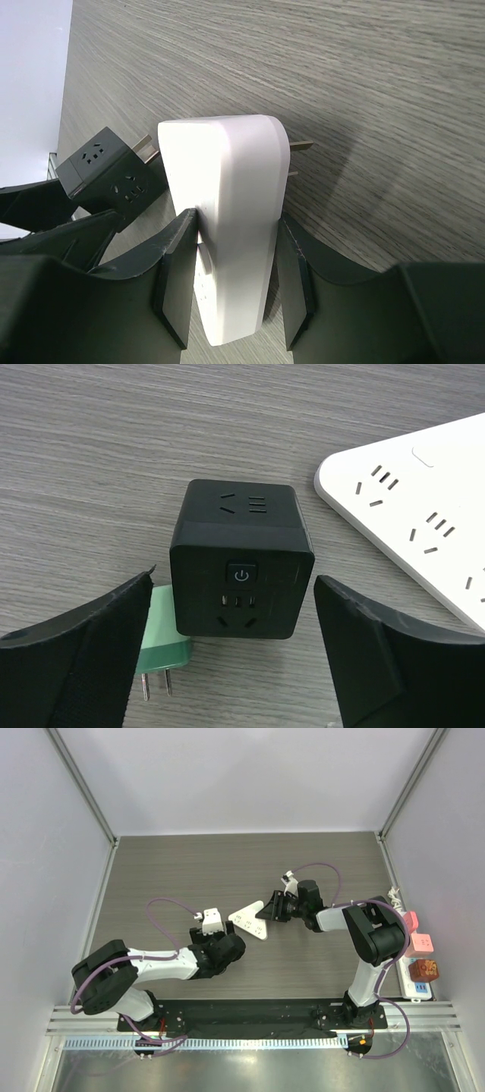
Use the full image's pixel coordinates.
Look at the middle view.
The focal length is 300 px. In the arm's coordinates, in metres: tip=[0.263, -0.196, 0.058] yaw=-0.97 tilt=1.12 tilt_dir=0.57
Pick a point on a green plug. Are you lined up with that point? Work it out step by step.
Green plug: pixel (168, 641)
Where the gripper would land, going straight down: (236, 584)
Offset right in the image ≈ -0.034 m
Offset up in the image ≈ -0.029 m
Image right, in the arm's axes = (cos(yaw), sin(yaw)) = (cos(-0.97), sin(-0.97)) = (0.565, -0.825)
Image up, in the arm's axes = (-sin(yaw), cos(yaw)) = (0.825, 0.565)
Move = offset right × image right + offset up × image up = -0.034 × (0.565, -0.825) + (-0.029) × (0.825, 0.565) = (-0.043, 0.012) m
Goal = tip + move = (0.263, -0.196) + (-0.043, 0.012) = (0.220, -0.184) m
Length of the move = √((-0.043)² + 0.012²) = 0.045 m
Lined up (within 0.02 m)? 0.045 ≥ 0.02, so no
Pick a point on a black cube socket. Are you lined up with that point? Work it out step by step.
Black cube socket: pixel (241, 558)
Where the gripper would land, going straight down: (236, 584)
Offset right in the image ≈ 0.000 m
Offset up in the image ≈ 0.007 m
Image right, in the arm's axes = (cos(yaw), sin(yaw)) = (cos(-0.97), sin(-0.97)) = (0.565, -0.825)
Image up, in the arm's axes = (-sin(yaw), cos(yaw)) = (0.825, 0.565)
Move = offset right × image right + offset up × image up = 0.000 × (0.565, -0.825) + 0.007 × (0.825, 0.565) = (0.006, 0.004) m
Goal = tip + move = (0.263, -0.196) + (0.006, 0.004) = (0.269, -0.192) m
Length of the move = √(0.006² + 0.004²) = 0.007 m
Lined up (within 0.02 m)? 0.007 < 0.02, so yes
